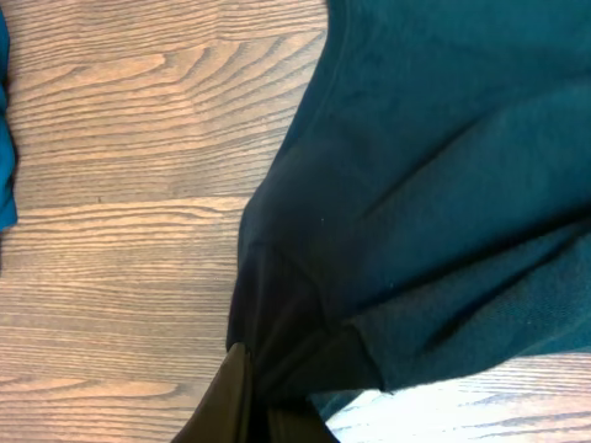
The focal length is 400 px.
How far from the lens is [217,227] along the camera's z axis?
328 millimetres

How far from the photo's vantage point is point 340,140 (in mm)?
302

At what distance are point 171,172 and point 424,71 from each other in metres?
0.21

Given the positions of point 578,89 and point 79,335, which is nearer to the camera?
point 578,89

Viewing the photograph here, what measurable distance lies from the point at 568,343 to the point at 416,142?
17.4 cm

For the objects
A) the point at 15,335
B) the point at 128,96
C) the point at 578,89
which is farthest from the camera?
the point at 15,335

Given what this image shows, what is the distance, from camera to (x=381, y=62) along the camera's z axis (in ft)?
1.00

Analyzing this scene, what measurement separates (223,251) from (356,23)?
0.20 m

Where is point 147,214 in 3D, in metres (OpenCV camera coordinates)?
(-0.128, -0.006, 0.335)

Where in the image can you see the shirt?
[457, 183]

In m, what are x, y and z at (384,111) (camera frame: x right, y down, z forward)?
(0.065, -0.082, 0.304)

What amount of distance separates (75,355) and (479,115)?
39.3cm

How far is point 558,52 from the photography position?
0.29 metres

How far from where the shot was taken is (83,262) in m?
0.34

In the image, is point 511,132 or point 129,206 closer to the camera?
point 511,132

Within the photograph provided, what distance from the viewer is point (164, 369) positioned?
0.34 m

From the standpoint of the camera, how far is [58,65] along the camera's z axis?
1.100 feet

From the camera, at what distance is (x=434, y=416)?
319 millimetres
